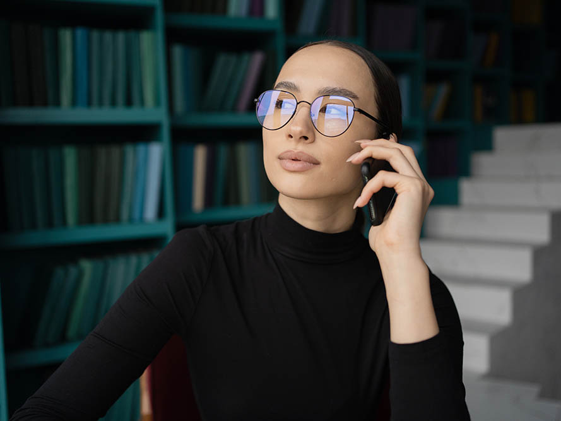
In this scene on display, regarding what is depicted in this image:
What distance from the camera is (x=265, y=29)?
8.45 feet

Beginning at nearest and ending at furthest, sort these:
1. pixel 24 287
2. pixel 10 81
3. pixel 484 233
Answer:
pixel 10 81 < pixel 24 287 < pixel 484 233

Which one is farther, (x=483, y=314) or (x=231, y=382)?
(x=483, y=314)

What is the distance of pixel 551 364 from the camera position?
3347mm

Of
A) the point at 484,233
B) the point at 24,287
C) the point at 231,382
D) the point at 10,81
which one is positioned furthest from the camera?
the point at 484,233

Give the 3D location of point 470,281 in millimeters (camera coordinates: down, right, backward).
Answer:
(428, 1138, -3182)

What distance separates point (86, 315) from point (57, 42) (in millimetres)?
1109

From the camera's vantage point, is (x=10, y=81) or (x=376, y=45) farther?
(x=376, y=45)

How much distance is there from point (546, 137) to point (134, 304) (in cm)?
380

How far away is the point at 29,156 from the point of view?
80.2 inches

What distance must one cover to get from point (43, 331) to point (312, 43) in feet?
5.52

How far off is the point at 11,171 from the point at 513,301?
2.61m

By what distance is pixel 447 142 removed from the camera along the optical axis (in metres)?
4.04

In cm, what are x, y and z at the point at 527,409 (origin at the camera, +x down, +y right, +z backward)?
(73, 91, -196)

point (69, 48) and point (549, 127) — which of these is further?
point (549, 127)

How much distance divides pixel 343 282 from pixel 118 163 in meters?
1.44

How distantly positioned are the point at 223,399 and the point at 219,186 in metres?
1.59

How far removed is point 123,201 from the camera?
7.38 feet

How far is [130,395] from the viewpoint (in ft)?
7.16

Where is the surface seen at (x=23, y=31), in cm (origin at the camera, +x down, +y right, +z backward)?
(-68, -98, -199)

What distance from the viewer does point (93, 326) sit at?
2188 mm

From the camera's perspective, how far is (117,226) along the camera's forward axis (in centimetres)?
222

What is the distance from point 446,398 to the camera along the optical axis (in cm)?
87
